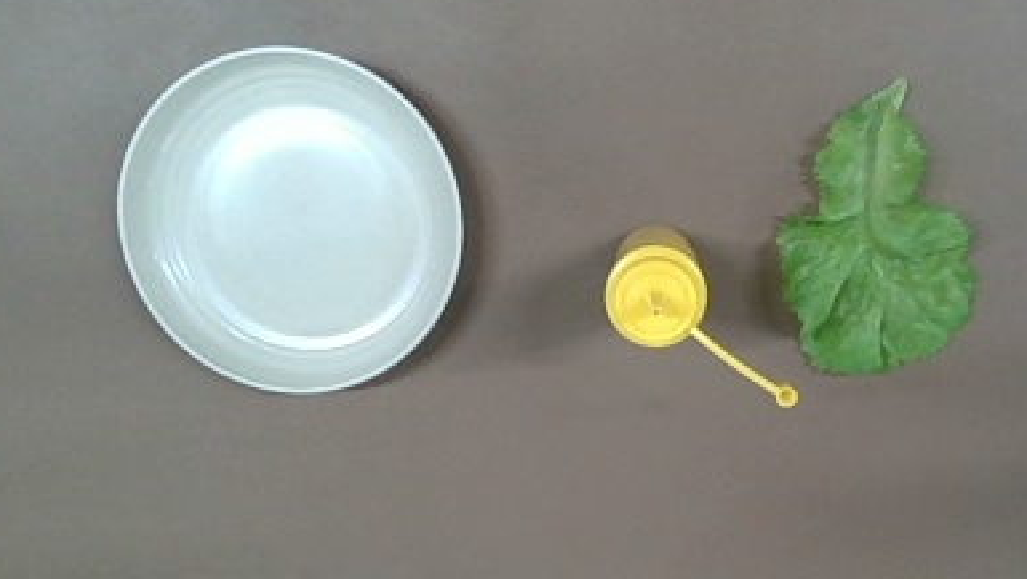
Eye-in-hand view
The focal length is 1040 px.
Suppose I rotate this shot 90° counterclockwise to make it portrait. Will the green lettuce leaf at (876, 244) sit lower or higher in the frame than the yellow squeeze bottle at (654, 289)?
Higher.
If the robot clears objects from left to right in the image, which does it pick first, the yellow squeeze bottle at (654, 289) or the green lettuce leaf at (876, 244)?
The yellow squeeze bottle.
